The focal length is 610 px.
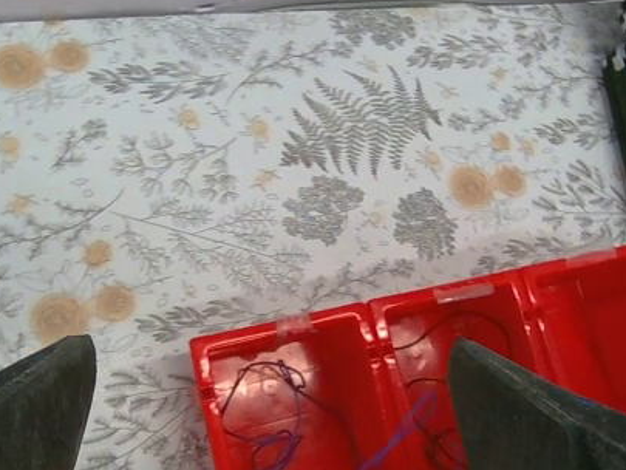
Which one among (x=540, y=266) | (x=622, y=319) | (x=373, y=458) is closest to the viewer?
(x=373, y=458)

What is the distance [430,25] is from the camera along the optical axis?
58.6cm

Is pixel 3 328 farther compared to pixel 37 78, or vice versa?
pixel 37 78

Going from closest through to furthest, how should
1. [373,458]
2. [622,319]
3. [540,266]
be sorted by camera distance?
1. [373,458]
2. [540,266]
3. [622,319]

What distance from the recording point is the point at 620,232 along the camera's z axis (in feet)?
1.895

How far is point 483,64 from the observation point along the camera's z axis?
59.0 centimetres

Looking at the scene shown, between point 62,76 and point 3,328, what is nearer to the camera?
point 3,328

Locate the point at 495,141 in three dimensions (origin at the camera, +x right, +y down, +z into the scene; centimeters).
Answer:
(16.5, -8.4, 56.8)

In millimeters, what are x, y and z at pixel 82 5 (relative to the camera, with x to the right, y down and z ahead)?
(-183, -182, 482)

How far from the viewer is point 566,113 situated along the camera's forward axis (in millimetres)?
600

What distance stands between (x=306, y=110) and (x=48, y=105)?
0.683 feet

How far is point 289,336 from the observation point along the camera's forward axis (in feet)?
1.278

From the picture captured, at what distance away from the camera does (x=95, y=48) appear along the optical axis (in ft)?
1.605

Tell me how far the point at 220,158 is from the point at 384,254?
15.5 centimetres

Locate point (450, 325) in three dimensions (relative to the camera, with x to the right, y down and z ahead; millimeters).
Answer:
(111, 74, 497)

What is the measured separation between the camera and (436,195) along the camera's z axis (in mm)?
535

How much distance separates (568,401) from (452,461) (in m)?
0.394

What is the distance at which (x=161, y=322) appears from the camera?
17.37 inches

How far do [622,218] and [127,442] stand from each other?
0.480 meters

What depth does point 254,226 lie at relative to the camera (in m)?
0.482

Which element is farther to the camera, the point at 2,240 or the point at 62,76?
the point at 62,76

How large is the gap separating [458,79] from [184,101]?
9.96 inches

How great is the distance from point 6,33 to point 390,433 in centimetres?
41.7
